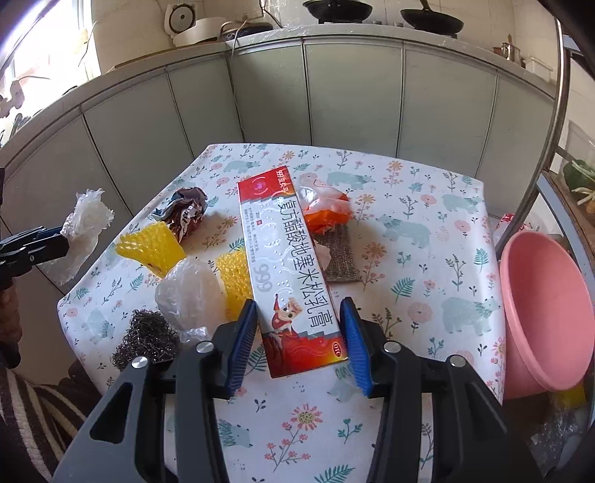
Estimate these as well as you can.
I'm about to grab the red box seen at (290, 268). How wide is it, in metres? 0.039 m
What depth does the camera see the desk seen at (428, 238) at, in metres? 0.228 m
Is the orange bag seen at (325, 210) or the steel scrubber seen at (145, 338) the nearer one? the steel scrubber
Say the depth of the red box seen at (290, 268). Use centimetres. 12.4 cm
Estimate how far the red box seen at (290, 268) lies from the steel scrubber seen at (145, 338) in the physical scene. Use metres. 0.127 m
